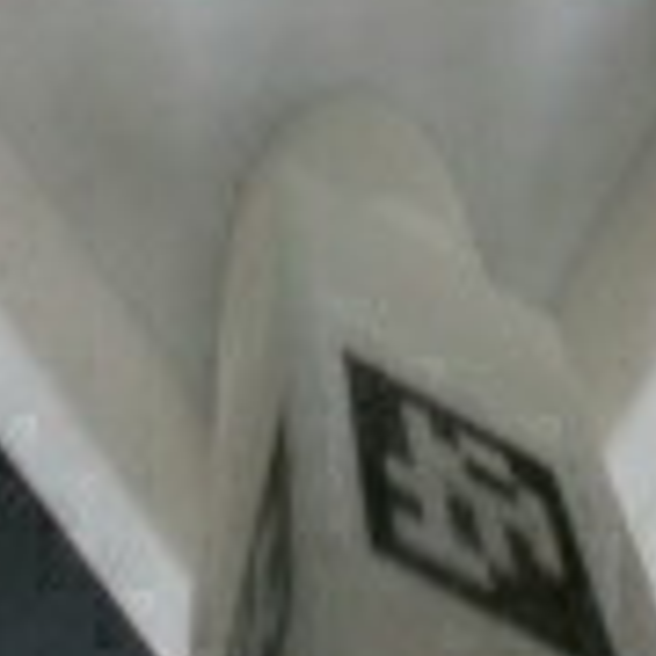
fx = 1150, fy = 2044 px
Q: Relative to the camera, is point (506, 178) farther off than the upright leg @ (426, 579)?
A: Yes
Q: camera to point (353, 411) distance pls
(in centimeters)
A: 9.0 centimeters
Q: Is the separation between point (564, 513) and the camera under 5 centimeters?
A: No
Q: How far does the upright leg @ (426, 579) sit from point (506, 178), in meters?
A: 0.074 meters
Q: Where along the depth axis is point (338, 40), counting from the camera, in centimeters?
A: 14.3 centimeters
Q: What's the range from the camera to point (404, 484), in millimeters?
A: 86 millimeters
